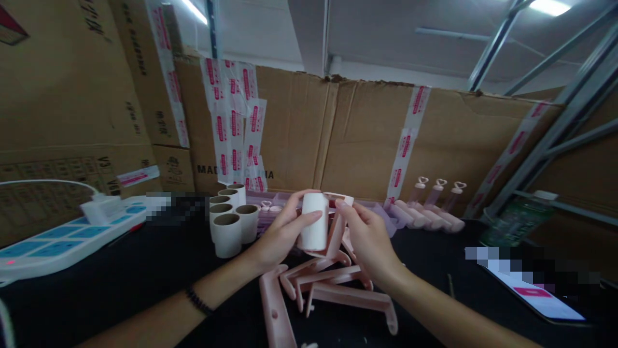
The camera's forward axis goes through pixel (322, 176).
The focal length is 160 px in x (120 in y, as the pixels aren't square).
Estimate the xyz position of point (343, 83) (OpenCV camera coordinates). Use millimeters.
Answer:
(54, -309, 395)

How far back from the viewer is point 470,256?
0.38m

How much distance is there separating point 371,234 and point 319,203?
89mm

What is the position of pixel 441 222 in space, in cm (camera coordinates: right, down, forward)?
(35.0, 17.8, 46.0)

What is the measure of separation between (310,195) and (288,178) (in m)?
0.27

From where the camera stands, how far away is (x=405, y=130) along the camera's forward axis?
0.46 m

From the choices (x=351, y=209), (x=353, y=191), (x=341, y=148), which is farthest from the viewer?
(x=353, y=191)

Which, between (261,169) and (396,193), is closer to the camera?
(261,169)

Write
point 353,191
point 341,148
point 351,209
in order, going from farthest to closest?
point 353,191
point 341,148
point 351,209

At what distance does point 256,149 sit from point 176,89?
25.0 centimetres

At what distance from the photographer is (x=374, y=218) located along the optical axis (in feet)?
0.73

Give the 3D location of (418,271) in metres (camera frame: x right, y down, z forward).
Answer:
(0.379, 0.497, 0.621)

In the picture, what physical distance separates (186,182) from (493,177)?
1.02 meters

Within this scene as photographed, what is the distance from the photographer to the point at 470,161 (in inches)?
19.85

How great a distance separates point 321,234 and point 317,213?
0.136 ft

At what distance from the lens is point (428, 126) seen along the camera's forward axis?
44.6cm

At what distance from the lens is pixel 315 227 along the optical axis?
22.3 cm

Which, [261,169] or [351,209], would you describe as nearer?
[351,209]

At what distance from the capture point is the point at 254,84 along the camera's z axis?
1.265 feet

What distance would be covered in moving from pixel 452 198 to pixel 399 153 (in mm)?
238

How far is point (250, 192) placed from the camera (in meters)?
0.53

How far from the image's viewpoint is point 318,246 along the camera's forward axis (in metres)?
0.22
